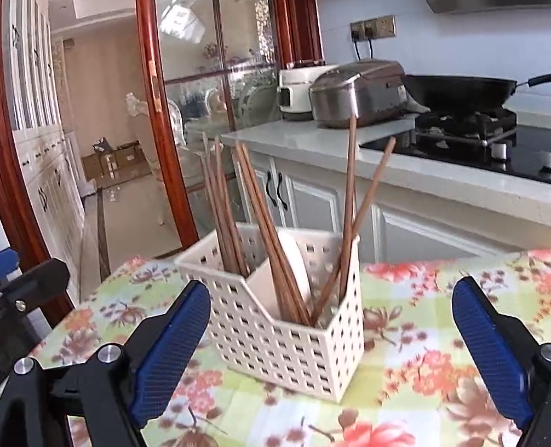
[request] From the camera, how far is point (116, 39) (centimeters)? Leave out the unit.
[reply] 474.4
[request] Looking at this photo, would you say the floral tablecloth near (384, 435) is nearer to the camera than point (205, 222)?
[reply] yes
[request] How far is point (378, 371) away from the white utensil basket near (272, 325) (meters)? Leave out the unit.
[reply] 0.135
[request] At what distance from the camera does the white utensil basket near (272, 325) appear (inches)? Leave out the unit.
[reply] 10.7
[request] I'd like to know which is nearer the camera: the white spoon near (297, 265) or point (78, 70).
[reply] white spoon near (297, 265)
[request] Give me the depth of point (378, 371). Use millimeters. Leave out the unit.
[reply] 316
